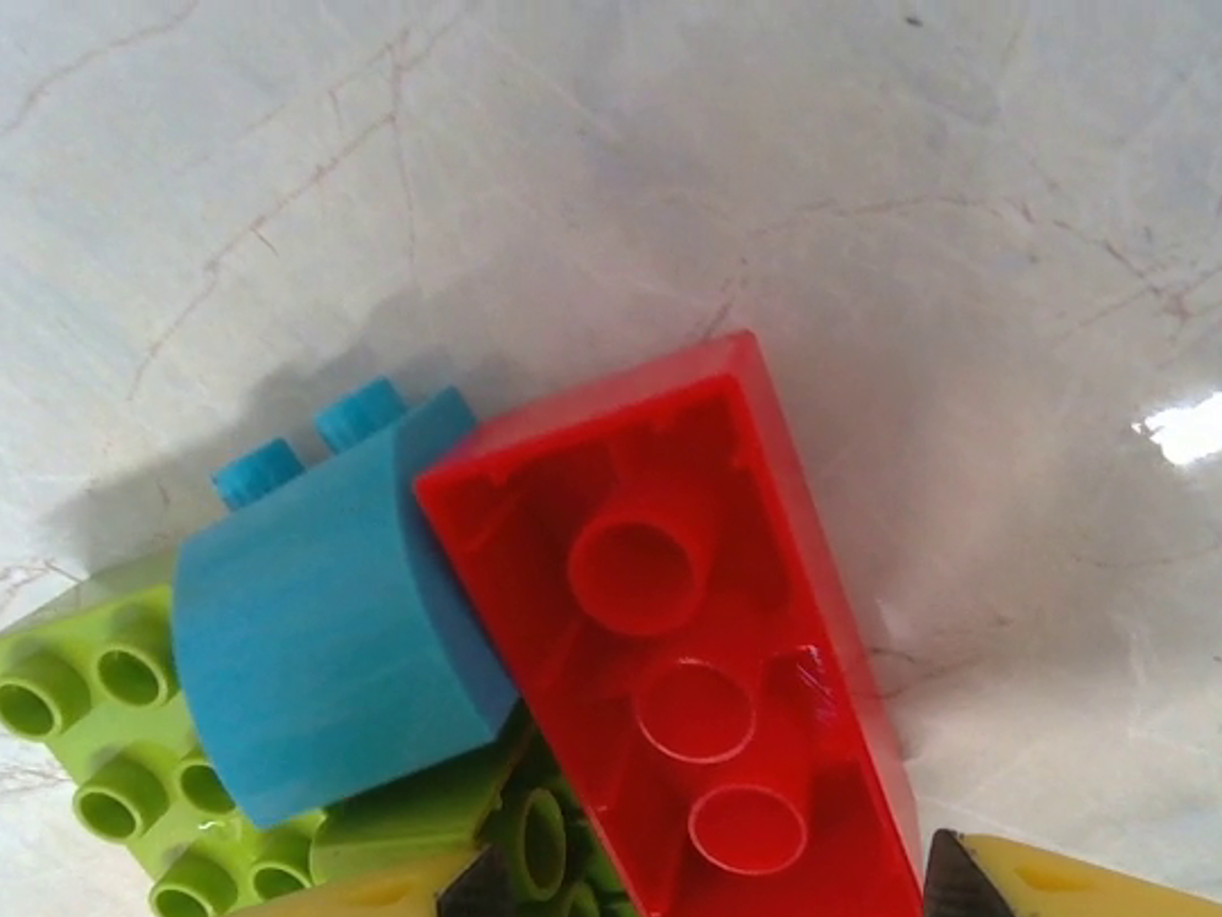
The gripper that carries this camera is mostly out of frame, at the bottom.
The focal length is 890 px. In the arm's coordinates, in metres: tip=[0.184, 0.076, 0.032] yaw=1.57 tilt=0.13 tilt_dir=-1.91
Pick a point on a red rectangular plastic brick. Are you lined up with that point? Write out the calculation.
Red rectangular plastic brick: pixel (673, 678)
Where the gripper would land: (714, 851)
Gap right in the picture ≈ -0.004 m
Gap up in the picture ≈ 0.023 m
Picture right, in the arm's axes = (cos(yaw), sin(yaw)) = (cos(1.57), sin(1.57)) = (0.001, 1.000)
Picture up, in the arm's axes = (-sin(yaw), cos(yaw)) = (-1.000, 0.001)
Move = gap right * picture right + gap up * picture up = -0.004 * (0.001, 1.000) + 0.023 * (-1.000, 0.001) = (-0.023, -0.004) m
Goal = tip + move = (0.184, 0.076) + (-0.023, -0.004) = (0.161, 0.072) m
Distance to move = sqrt((-0.023)^2 + (-0.004)^2) = 0.023 m
Lined up (within 0.02 m)? 0.023 >= 0.02, so no
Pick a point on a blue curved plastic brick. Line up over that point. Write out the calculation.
Blue curved plastic brick: pixel (320, 635)
Where the gripper would land: (714, 851)
Gap right in the picture ≈ -0.037 m
Gap up in the picture ≈ 0.028 m
Picture right, in the arm's axes = (cos(yaw), sin(yaw)) = (cos(1.57), sin(1.57)) = (0.001, 1.000)
Picture up, in the arm's axes = (-sin(yaw), cos(yaw)) = (-1.000, 0.001)
Move = gap right * picture right + gap up * picture up = -0.037 * (0.001, 1.000) + 0.028 * (-1.000, 0.001) = (-0.028, -0.037) m
Goal = tip + move = (0.184, 0.076) + (-0.028, -0.037) = (0.156, 0.039) m
Distance to move = sqrt((-0.028)^2 + (-0.037)^2) = 0.046 m
Lined up already (within 0.02 m)? 0.046 >= 0.02, so no
